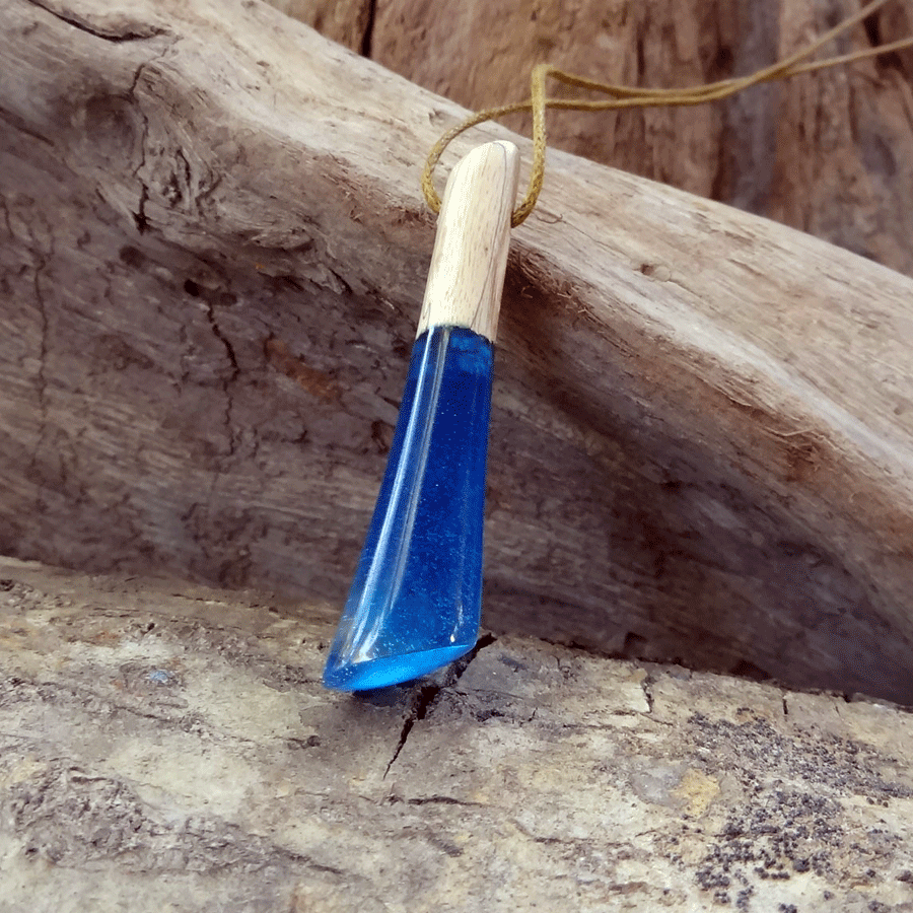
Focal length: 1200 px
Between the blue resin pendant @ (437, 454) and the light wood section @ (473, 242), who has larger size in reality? blue resin pendant
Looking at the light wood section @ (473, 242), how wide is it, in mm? 8
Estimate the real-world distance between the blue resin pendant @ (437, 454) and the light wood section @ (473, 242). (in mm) 23
